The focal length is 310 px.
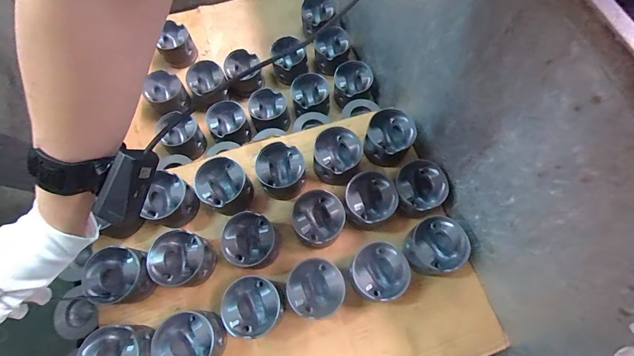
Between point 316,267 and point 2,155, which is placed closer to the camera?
point 316,267

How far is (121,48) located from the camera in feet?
0.724

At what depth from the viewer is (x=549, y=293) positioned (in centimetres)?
38.6

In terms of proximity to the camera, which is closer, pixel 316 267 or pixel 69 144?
pixel 69 144

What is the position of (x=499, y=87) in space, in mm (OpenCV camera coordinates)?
(219, -109, 371)

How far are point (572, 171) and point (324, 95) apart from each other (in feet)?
1.603

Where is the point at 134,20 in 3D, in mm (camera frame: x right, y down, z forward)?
(-126, -108, 213)

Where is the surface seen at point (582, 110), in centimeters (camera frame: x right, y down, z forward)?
(24.5, -6.2, 28.5)

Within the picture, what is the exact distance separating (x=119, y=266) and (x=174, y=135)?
303 millimetres

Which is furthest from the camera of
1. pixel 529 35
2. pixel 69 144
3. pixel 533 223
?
pixel 533 223

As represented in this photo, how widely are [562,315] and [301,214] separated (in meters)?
0.367

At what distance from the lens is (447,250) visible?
0.521 metres

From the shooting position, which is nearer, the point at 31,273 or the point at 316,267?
the point at 31,273

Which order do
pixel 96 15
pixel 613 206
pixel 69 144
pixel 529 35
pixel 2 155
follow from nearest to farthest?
1. pixel 96 15
2. pixel 69 144
3. pixel 613 206
4. pixel 529 35
5. pixel 2 155

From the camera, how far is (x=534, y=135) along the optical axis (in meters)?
0.345

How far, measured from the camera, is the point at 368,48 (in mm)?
723

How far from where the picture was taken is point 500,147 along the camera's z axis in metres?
0.399

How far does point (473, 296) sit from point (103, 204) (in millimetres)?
540

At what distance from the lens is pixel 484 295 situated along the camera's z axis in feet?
1.693

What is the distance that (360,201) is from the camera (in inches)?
20.71

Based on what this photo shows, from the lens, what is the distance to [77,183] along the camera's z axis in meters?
0.266

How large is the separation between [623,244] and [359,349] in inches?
14.77

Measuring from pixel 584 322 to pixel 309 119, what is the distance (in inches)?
21.53
